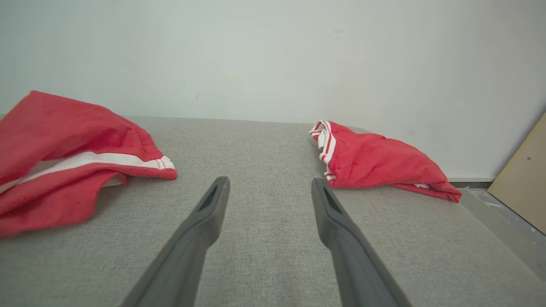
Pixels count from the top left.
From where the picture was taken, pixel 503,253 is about 9.0 in away.
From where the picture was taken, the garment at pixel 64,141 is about 7.9 in away.
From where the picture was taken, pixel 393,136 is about 29.2 in away.
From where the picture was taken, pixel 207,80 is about 23.1 in away.
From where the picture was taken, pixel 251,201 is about 9.3 in away.
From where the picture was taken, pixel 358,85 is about 25.0 in away.
